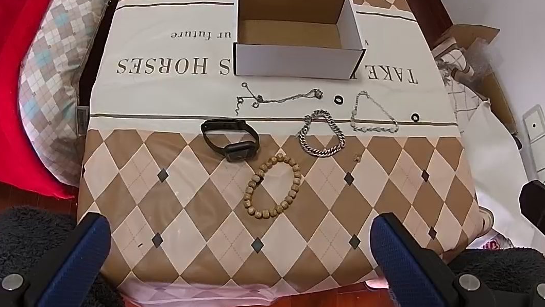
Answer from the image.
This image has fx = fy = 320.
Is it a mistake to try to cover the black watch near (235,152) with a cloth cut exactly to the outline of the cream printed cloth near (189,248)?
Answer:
no
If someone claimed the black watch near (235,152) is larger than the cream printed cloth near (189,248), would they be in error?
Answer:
yes
